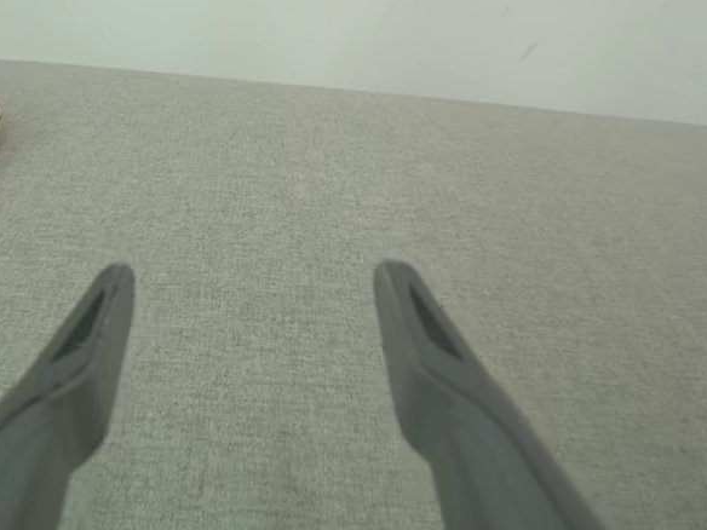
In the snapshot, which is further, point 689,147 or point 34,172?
point 689,147

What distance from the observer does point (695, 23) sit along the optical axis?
0.612m

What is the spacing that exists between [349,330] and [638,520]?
10.5 centimetres

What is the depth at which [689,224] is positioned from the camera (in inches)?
12.85

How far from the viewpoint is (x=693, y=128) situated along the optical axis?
474mm

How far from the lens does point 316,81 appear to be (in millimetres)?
593

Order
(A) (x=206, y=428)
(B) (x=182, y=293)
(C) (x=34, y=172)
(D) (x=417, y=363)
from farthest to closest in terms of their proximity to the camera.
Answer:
1. (C) (x=34, y=172)
2. (B) (x=182, y=293)
3. (A) (x=206, y=428)
4. (D) (x=417, y=363)

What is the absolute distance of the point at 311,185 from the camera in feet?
0.957

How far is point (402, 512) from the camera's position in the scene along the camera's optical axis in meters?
0.174

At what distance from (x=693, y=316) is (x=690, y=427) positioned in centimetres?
6.1

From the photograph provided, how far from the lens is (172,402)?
7.21 inches

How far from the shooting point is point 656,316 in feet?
0.850

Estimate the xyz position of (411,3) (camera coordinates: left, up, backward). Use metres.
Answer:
(-0.052, 0.247, -0.564)

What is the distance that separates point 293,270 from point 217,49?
15.82 inches

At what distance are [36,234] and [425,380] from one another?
20.7cm

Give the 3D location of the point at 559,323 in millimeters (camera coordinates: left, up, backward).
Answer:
(-79, -23, -245)

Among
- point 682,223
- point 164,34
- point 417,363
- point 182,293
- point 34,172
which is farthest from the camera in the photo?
point 164,34

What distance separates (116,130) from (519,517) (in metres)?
0.306

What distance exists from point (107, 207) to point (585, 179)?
257mm

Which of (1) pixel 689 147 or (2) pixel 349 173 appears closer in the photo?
(2) pixel 349 173

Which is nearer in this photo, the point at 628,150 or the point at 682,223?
the point at 682,223

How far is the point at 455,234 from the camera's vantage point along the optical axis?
27.8cm

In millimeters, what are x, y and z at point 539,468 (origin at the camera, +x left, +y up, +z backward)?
(-21, -23, -71)
